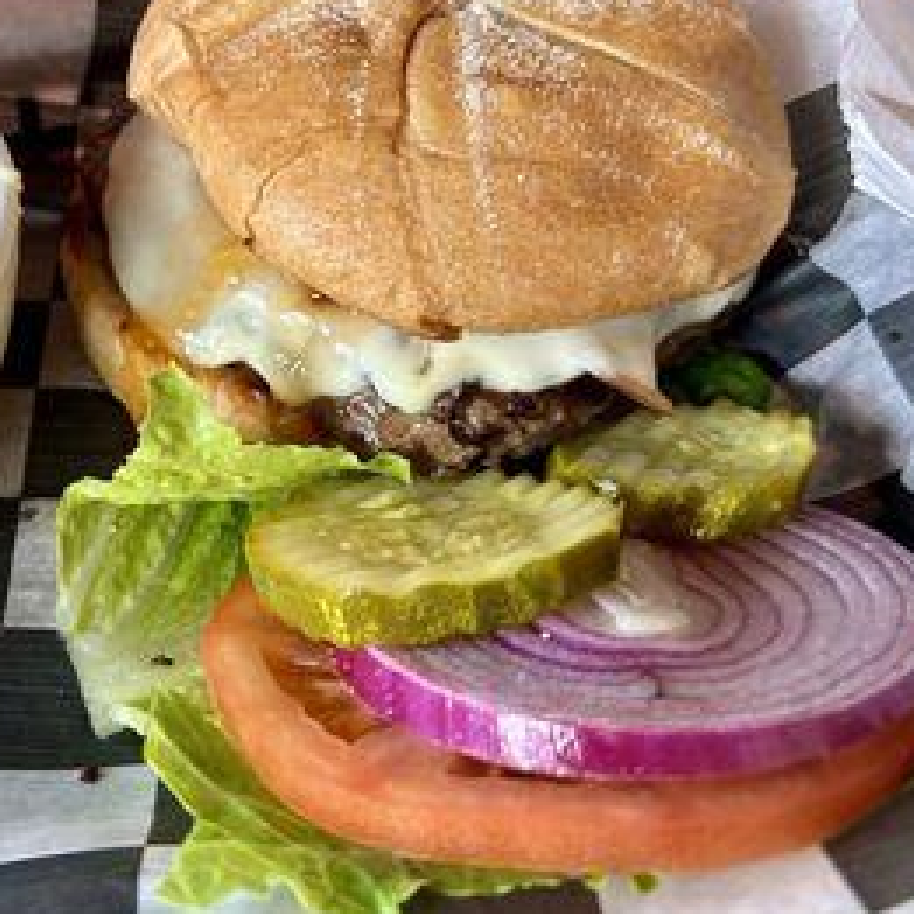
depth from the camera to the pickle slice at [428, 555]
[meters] Its depth is about 0.340 meters.
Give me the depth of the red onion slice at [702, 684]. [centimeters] I'd say 32.5 centimeters.
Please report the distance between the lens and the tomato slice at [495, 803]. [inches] Somewhere near 12.4 inches.
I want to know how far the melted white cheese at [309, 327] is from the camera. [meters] I'd say 0.374 meters.
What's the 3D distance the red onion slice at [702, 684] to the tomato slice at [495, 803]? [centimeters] 3.2 centimeters or so.
